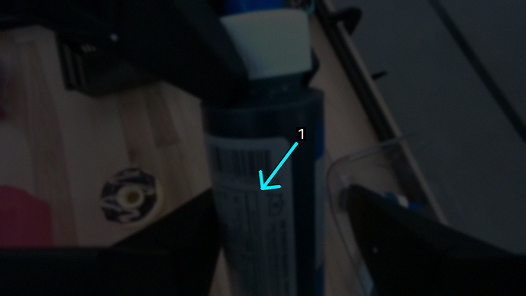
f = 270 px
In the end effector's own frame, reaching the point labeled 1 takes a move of 1.1 cm left, 2.2 cm up and 3.5 cm back.
